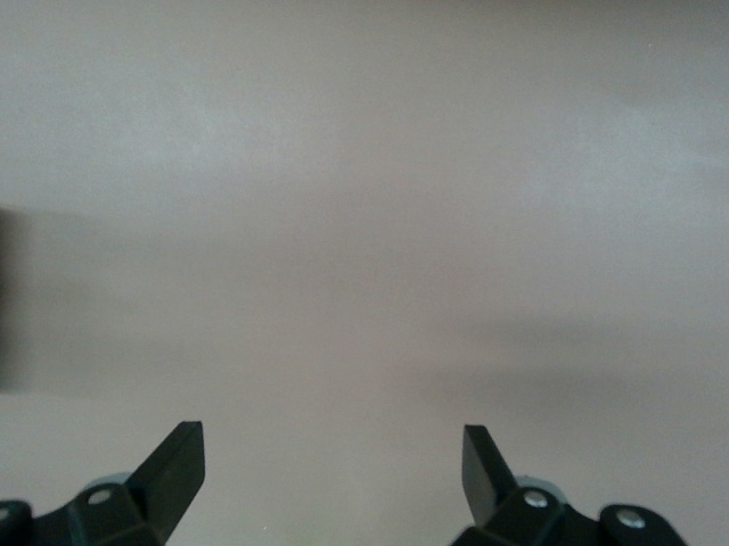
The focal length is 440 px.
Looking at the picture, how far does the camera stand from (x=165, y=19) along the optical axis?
20.89 inches

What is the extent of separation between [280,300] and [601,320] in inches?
16.74

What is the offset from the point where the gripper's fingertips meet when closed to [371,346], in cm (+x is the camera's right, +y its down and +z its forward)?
(1.7, 3.6, 42.5)

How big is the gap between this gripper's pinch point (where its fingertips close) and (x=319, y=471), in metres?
0.51

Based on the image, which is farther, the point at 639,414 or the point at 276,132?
the point at 639,414

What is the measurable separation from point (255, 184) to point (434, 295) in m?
0.27

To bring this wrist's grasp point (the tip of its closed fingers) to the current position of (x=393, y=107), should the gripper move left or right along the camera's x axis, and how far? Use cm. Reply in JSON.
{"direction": "right", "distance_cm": 4.3}

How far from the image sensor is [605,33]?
1.732ft

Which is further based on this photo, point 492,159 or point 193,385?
point 193,385

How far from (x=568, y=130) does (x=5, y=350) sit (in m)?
0.80

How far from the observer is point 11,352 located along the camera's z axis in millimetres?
594

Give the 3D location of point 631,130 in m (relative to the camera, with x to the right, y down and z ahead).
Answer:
(0.329, -0.180, 0.544)

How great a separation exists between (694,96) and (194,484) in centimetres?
67.0

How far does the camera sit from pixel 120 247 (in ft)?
1.88

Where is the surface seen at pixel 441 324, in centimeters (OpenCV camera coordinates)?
(9.8, 6.6, 58.3)

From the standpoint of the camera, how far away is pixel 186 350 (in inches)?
23.30

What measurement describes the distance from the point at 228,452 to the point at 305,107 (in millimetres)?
476

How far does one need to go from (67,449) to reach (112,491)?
0.65 m

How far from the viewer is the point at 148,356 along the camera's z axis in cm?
59.4

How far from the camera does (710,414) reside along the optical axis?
598 millimetres

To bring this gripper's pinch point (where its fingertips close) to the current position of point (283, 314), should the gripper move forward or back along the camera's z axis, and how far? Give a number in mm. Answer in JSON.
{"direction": "forward", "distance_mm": 419}

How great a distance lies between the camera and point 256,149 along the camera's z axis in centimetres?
55.2

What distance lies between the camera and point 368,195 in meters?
0.56

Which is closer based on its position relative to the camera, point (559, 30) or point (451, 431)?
point (559, 30)

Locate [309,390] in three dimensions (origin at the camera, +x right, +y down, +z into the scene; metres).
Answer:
(-0.079, 0.158, 0.599)
